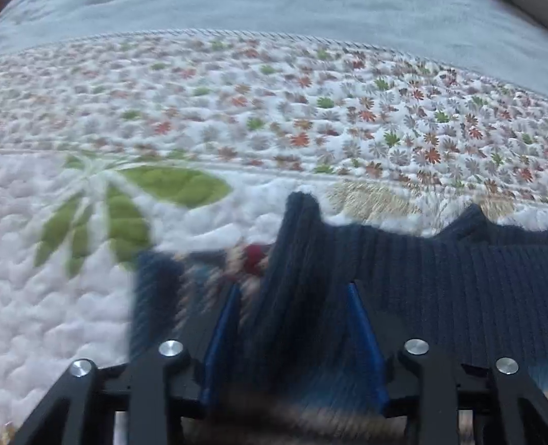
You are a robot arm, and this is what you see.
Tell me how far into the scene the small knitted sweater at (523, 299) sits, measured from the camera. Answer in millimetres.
Approximately 137 mm

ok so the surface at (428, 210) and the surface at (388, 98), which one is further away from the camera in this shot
The surface at (388, 98)

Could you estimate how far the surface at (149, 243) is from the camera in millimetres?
Approximately 174 mm

